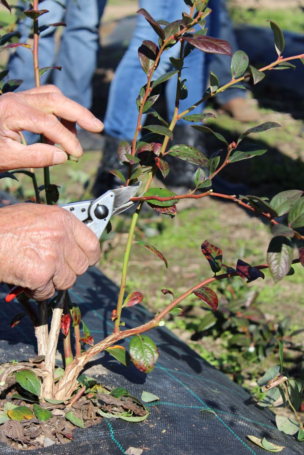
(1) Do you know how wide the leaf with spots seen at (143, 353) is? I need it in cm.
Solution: 3.2 centimeters
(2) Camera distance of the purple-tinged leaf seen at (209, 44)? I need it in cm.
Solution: 74.7 centimeters
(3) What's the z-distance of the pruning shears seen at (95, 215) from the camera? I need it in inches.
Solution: 33.6 inches
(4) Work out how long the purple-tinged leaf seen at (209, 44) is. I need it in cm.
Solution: 5.2 centimeters
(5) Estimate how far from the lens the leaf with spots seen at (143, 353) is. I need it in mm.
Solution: 844 millimeters
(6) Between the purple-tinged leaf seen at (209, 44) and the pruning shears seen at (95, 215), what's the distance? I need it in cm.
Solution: 23.7 centimeters
